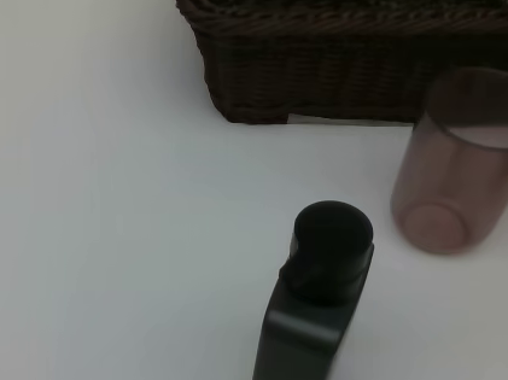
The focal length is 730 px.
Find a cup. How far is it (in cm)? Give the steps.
Location: (469, 163)
Edges: (433, 252), (504, 72)
Apparent span = √((504 - 433)² + (252 - 72)²) = 193 px
Real span ≈ 10.8 cm
Depth = focal length × real span / apparent span = 730 × 10.8 / 193 = 40.8 cm
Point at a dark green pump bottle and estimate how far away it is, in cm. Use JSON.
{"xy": [311, 320], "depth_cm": 29.7}
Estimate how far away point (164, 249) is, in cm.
45.1
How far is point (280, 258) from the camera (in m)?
0.45
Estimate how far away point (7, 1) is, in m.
0.59
